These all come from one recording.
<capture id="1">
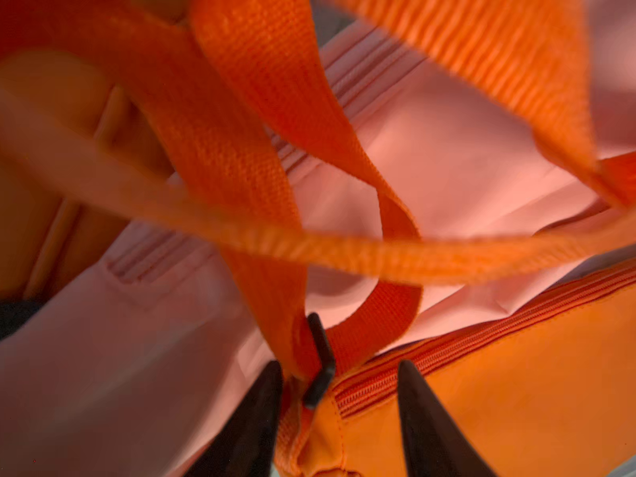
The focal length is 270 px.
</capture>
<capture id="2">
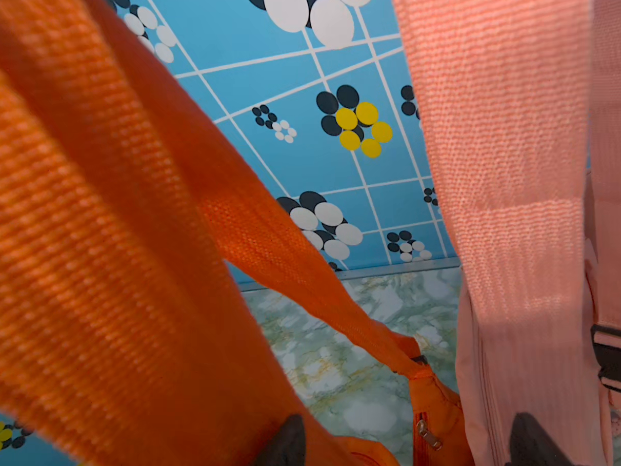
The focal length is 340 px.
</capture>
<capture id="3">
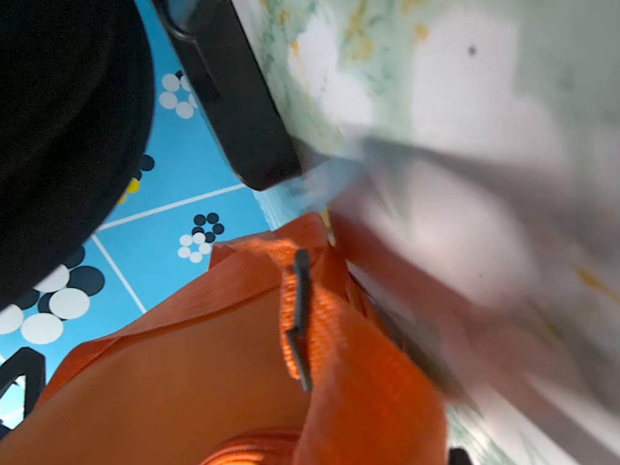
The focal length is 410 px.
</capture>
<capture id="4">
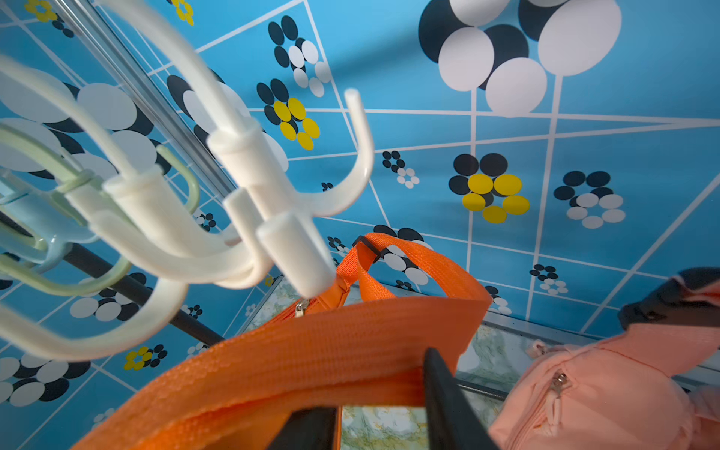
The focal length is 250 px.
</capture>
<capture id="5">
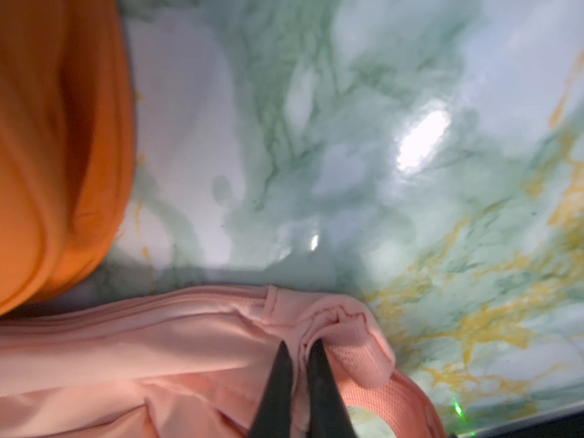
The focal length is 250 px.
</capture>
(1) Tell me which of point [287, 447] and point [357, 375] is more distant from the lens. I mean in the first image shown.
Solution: Point [357, 375]
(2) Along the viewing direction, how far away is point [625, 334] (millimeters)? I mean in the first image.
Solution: 164 millimetres
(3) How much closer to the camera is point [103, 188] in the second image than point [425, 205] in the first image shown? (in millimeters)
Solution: 26 millimetres
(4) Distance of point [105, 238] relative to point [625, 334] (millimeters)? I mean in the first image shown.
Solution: 291 millimetres
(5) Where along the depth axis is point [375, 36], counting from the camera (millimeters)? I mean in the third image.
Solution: 74 millimetres
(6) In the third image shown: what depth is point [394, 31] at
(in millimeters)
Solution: 68 millimetres
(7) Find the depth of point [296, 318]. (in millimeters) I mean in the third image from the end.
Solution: 111 millimetres
